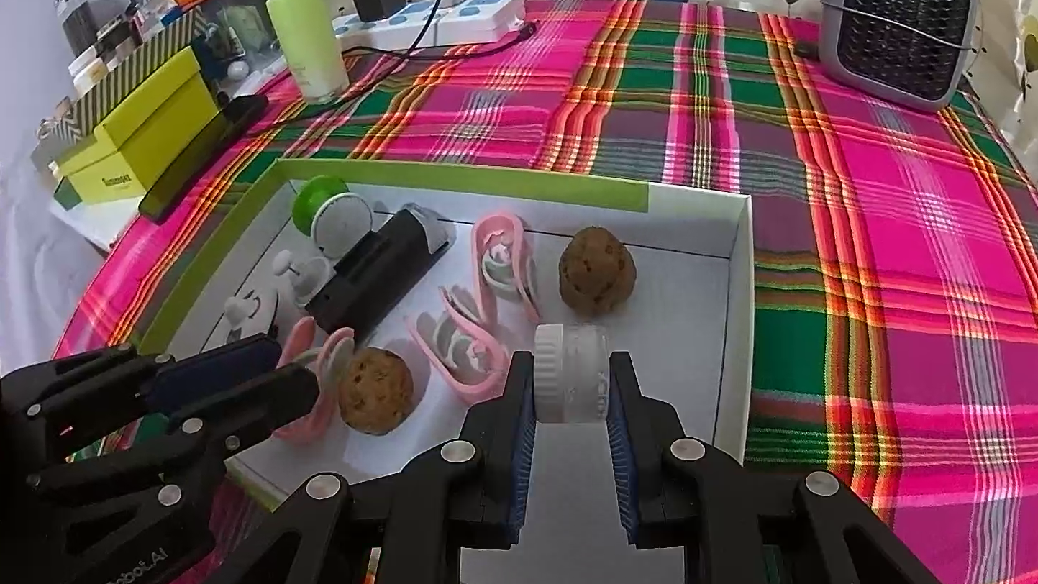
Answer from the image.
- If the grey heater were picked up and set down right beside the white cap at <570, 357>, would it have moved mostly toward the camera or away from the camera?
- Toward the camera.
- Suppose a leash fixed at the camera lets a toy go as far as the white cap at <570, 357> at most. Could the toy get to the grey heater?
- No.
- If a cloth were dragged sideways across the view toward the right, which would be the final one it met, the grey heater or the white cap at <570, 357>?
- The grey heater.
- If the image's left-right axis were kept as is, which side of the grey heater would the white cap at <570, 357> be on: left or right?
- Left.
